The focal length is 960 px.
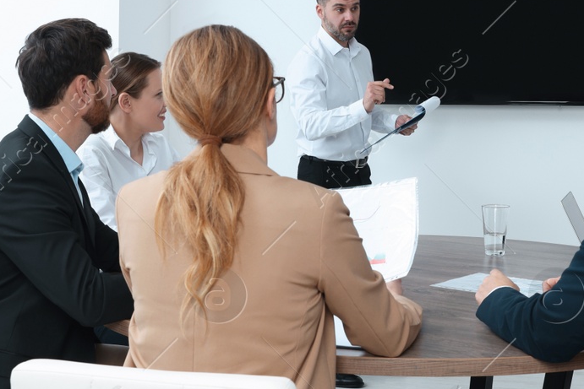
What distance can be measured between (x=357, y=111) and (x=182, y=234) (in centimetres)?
259

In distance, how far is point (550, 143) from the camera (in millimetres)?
4552

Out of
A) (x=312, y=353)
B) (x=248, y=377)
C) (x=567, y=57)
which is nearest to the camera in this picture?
(x=248, y=377)

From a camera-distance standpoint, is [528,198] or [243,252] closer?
[243,252]

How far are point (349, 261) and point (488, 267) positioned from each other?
1.05m

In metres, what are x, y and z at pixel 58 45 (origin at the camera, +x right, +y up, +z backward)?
(-0.51, 0.33, -2.17)

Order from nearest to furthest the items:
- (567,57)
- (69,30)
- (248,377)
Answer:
1. (248,377)
2. (69,30)
3. (567,57)

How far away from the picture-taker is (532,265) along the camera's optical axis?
2521 mm

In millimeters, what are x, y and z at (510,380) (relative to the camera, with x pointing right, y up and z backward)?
(970, -821, -4239)

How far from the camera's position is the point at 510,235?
4.47 metres

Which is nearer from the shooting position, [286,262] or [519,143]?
[286,262]

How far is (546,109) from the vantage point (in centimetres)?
453

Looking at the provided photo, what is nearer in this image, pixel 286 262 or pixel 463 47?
pixel 286 262

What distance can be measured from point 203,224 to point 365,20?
3261mm

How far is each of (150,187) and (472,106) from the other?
10.6 feet

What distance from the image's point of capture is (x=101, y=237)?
7.20 feet

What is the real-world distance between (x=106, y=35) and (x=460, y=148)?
8.96 ft

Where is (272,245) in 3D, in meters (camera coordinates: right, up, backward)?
(-0.03, -0.08, -1.52)

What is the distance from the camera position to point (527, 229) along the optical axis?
4592mm

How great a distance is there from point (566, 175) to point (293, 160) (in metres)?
1.40

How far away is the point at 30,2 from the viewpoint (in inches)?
185

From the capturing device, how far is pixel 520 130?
15.0 feet

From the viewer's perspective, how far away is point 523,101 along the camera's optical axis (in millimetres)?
4459
